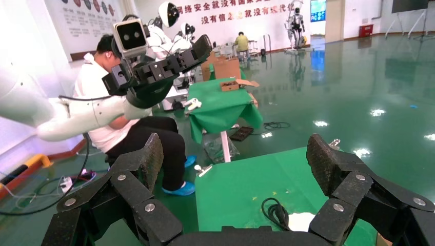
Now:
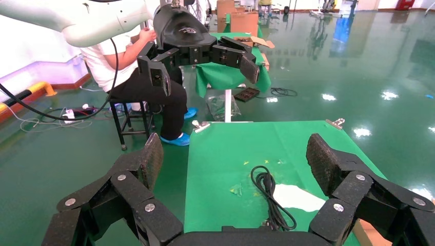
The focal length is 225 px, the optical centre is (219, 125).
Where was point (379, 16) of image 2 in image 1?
[346, 44]
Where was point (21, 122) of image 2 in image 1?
[17, 200]
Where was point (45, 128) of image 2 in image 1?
[42, 202]
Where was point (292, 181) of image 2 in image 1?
[303, 208]
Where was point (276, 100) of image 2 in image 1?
[271, 134]
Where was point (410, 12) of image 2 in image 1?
[372, 37]
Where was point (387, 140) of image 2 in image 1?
[387, 154]
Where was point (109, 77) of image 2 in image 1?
[108, 137]
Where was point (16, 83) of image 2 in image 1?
[12, 160]
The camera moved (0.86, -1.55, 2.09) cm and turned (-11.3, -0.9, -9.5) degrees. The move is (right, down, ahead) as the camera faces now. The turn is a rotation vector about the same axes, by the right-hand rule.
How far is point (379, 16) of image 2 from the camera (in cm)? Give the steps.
Same point in image 1: (346, 44)
Lens distortion: small
Without the rotation = (346, 44) rotated by (11.3, 0.9, 9.5) degrees = (379, 14)
Parallax in y = 14 - 16 = -2 px, too small to triangulate
Depth ≈ 592.3 cm
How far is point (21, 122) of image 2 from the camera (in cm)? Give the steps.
Same point in image 1: (17, 200)
Lens distortion: small
Without the rotation = (17, 200) rotated by (11.3, 0.9, 9.5) degrees = (24, 121)
Parallax in x = 24 - 21 = 3 px, too small to triangulate
Depth ≈ 227.5 cm
